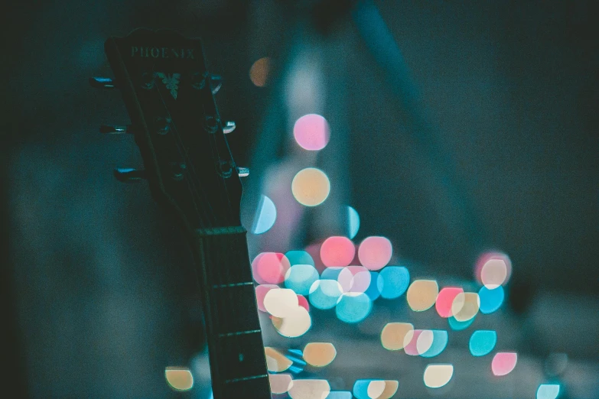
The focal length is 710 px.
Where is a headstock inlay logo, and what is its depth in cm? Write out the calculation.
Location: (161, 53)
Endpoints: (131, 51), (193, 54)
Span in the image = √((193 − 131)² + (54 − 51)²) = 62 px
Physical span ≈ 4.9 cm
Distance = focal length × physical span ÷ span in the image = 710 × 4.9 ÷ 62 = 56.1 cm
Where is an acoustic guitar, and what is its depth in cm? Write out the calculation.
Location: (194, 191)
Endpoints: (145, 29), (255, 396)
Span in the image = √((255 − 145)² + (396 − 29)²) = 383 px
Physical span ≈ 29.2 cm
Distance = focal length × physical span ÷ span in the image = 710 × 29.2 ÷ 383 = 54.1 cm
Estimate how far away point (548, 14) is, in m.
0.716
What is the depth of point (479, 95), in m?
0.721
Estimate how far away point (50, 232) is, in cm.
67.8
